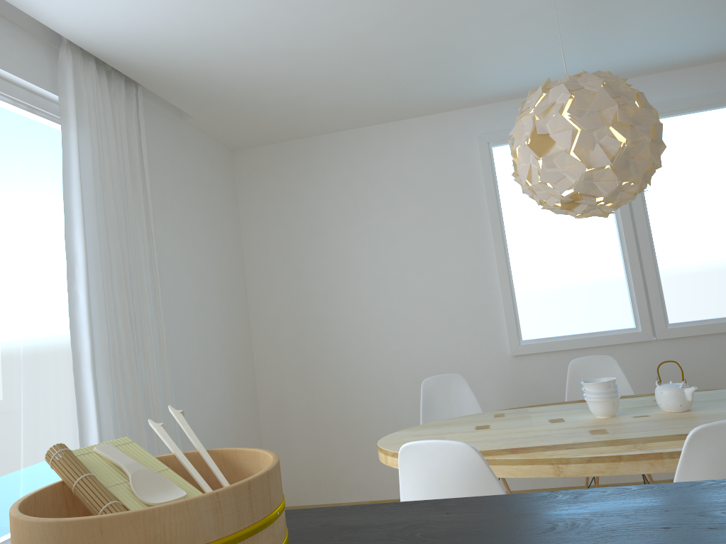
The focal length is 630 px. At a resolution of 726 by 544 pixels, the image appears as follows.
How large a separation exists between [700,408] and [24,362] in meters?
2.83

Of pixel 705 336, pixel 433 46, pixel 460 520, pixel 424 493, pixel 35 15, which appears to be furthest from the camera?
pixel 705 336

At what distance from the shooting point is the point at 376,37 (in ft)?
10.4

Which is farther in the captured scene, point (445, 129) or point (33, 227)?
point (445, 129)

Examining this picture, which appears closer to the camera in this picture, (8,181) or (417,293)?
(8,181)

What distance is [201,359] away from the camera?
12.9 ft

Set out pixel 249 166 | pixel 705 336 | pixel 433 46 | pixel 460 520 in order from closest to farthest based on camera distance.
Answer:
1. pixel 460 520
2. pixel 433 46
3. pixel 705 336
4. pixel 249 166

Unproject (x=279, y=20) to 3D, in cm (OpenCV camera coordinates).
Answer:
(-39, -118, 287)

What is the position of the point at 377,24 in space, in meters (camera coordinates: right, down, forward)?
(0.07, -1.22, 3.04)

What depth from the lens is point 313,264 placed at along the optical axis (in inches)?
186

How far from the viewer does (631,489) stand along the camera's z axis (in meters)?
1.06

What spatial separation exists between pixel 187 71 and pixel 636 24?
249 cm

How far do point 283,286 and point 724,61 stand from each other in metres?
3.49

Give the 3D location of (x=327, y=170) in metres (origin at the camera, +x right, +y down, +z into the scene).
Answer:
(-0.27, -0.77, 4.74)

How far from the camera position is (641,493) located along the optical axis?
103 cm

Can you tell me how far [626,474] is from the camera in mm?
2134

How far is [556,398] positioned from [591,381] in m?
1.54

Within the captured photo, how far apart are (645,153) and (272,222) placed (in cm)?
296

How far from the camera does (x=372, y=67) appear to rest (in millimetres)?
3573

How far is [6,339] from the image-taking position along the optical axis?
251 centimetres

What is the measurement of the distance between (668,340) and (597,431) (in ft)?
6.65

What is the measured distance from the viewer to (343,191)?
15.4ft
